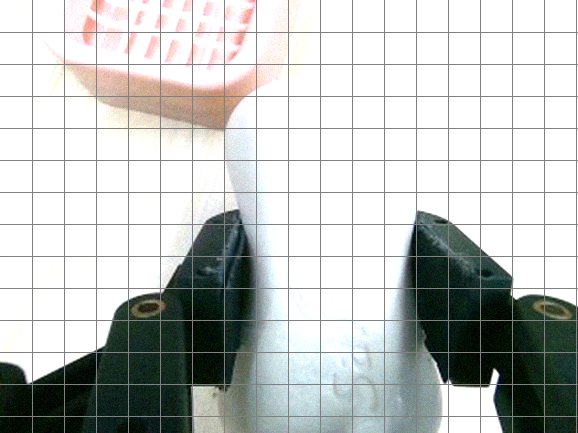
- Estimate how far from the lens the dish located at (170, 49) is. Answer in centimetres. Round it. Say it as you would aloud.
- fifteen centimetres
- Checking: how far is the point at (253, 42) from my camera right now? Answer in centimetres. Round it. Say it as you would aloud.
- fourteen centimetres
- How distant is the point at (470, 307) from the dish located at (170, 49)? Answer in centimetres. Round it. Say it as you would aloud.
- fourteen centimetres
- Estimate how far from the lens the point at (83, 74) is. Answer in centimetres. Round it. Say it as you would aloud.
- fifteen centimetres
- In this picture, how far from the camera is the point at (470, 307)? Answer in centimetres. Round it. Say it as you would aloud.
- seven centimetres
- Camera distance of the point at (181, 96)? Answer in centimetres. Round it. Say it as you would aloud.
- fourteen centimetres
